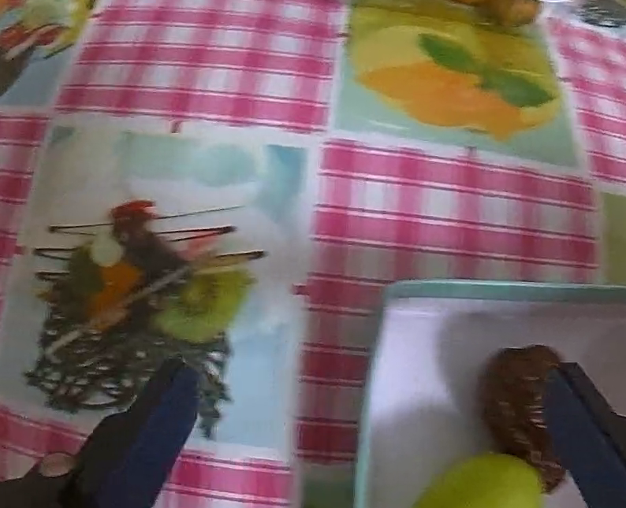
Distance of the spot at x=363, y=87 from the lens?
20.1cm
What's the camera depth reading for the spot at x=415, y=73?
20.7cm
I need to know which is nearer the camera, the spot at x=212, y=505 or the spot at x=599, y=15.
the spot at x=212, y=505
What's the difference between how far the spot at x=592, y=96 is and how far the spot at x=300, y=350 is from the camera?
4.4cm
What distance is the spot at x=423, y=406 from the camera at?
16.2cm
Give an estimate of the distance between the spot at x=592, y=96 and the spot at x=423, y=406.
18.1cm
